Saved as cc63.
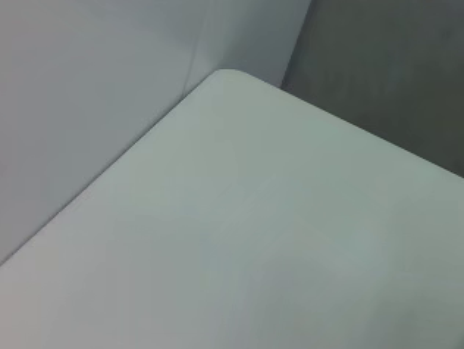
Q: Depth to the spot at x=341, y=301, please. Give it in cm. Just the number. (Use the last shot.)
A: 64.5
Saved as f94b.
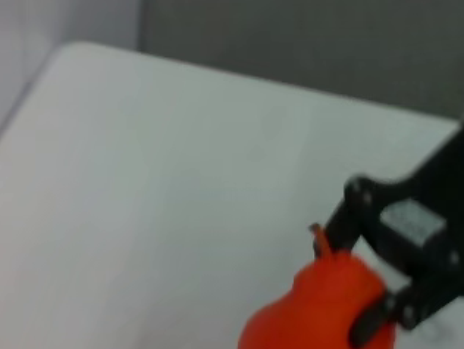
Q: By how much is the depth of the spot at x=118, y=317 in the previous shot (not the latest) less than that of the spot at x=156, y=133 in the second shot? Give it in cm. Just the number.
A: 14.5
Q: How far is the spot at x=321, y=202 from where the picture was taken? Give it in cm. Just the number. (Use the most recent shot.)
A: 68.9
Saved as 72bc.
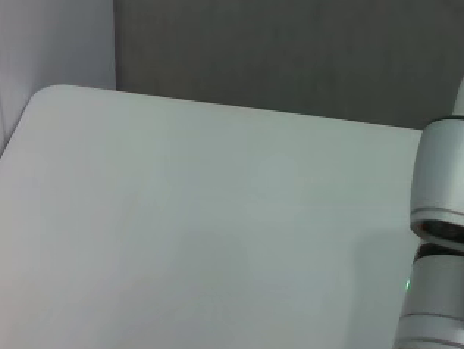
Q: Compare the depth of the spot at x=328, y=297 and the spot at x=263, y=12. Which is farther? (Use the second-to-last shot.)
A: spot at x=263, y=12
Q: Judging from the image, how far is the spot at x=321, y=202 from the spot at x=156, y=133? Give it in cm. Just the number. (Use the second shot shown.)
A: 14.6
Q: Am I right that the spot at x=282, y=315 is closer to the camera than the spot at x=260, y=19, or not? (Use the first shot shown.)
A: Yes.
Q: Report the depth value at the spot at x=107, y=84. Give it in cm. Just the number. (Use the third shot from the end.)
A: 61.7
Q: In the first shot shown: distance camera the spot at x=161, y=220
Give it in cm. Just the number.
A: 66.0
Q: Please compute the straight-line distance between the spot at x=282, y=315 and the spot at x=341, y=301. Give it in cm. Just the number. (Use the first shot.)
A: 5.2
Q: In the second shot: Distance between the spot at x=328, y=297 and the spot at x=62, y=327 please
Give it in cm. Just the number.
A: 20.6
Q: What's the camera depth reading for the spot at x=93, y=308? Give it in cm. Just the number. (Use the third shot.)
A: 62.4
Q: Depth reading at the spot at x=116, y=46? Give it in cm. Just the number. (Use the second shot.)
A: 102.1
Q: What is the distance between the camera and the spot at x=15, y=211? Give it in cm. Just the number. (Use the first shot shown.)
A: 57.3
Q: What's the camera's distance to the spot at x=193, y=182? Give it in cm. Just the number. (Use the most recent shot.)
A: 72.0
